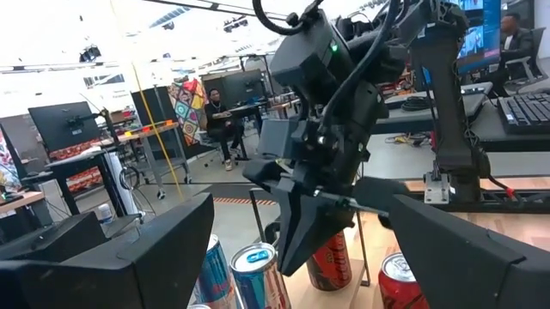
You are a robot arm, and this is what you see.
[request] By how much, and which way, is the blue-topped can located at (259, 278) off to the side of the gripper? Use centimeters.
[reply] Left: 3.0 cm
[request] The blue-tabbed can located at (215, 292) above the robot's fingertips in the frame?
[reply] No
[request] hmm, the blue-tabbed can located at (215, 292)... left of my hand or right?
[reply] Left
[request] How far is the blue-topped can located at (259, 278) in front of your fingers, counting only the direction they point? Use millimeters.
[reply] 132 mm
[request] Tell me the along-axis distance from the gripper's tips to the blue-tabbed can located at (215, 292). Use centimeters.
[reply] 17.8 cm
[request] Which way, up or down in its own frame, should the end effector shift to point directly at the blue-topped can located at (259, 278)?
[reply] Down
